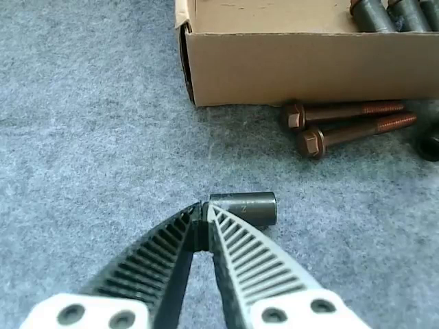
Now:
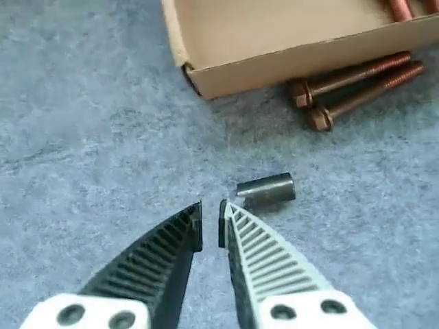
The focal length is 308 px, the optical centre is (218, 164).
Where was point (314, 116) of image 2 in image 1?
[306, 137]
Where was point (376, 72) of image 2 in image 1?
[369, 113]
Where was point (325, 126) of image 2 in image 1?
[316, 150]
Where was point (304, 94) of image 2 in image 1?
[297, 113]
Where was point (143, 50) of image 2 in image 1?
[144, 53]
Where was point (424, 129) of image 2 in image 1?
[419, 179]
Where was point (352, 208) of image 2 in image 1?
[338, 250]
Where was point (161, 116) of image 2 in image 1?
[144, 114]
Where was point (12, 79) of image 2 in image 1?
[1, 51]
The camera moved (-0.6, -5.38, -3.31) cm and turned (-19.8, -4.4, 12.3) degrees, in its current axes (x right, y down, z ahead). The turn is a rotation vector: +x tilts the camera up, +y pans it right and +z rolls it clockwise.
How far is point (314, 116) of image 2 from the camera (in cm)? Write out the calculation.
In image 1: (306, 137)
Lens distortion: small
Without the rotation = (306, 137) rotated by (19.8, 4.4, -12.3) degrees = (322, -5)
Disparity in y = -5 - 116 = -121 px
Pixels from centre = -5 - 164 = -169 px
Depth = (focal length * move down - pixels from centre * move ahead) / disparity = (308 * (-5.38) - (-169) * (-3.31)) / (-121) = (-1657.04 - 559.39) / (-121) = -2216.43 / (-121) = 18.3 cm
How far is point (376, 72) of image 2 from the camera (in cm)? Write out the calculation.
In image 1: (369, 113)
Lens distortion: small
Without the rotation = (369, 113) rotated by (19.8, 4.4, -12.3) degrees = (396, -56)
Disparity in y = -56 - 72 = -128 px
Pixels from centre = -56 - 164 = -220 px
Depth = (focal length * move down - pixels from centre * move ahead) / disparity = (308 * (-5.38) - (-220) * (-3.31)) / (-128) = (-1657.04 - 728.2) / (-128) = -2385.24 / (-128) = 18.6 cm
